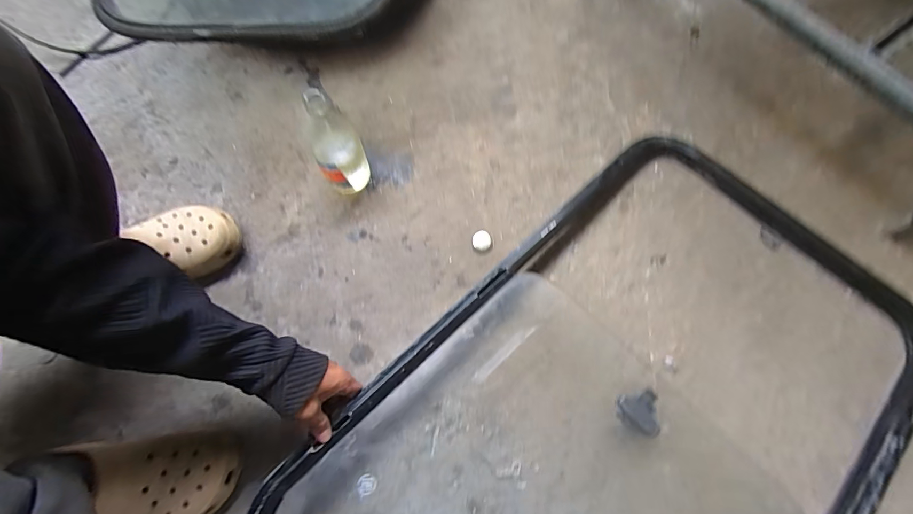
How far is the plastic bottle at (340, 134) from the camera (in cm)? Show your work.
Opposite edges: (307, 88), (359, 192)
True span ~ 15.9 cm
Apparent span = sqrt((359 - 307)**2 + (192 - 88)**2) = 116 px
Focal length ~ 420 px
Distance = focal length * true span / apparent span = 420 * 15.9 / 116 = 57.6 cm
